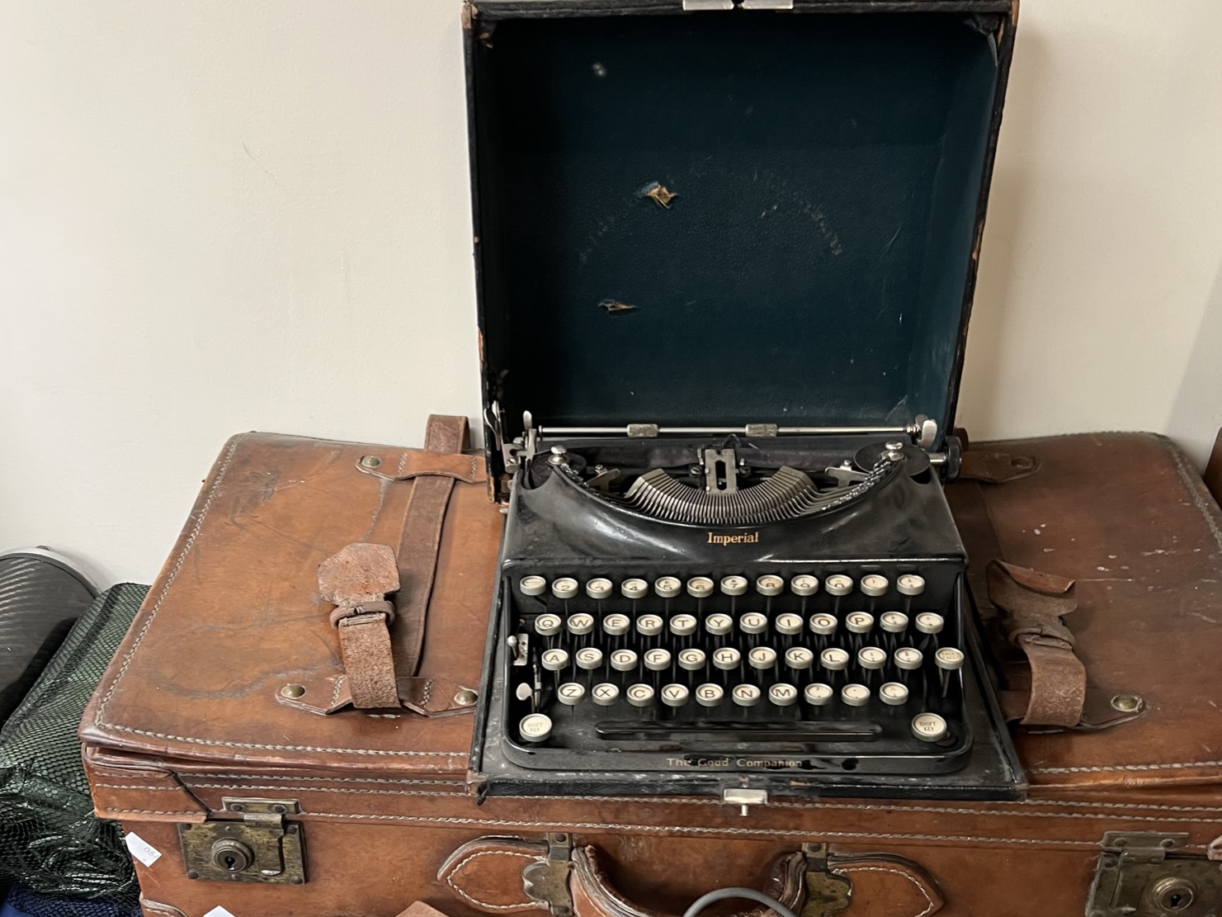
the typewriter keyboard near <738, 659> measured length:
255 mm
the typewriter case lid near <731, 193> distance from lens:
1060 mm
the typewriter keyboard near <738, 659> distance from lens:
962 mm
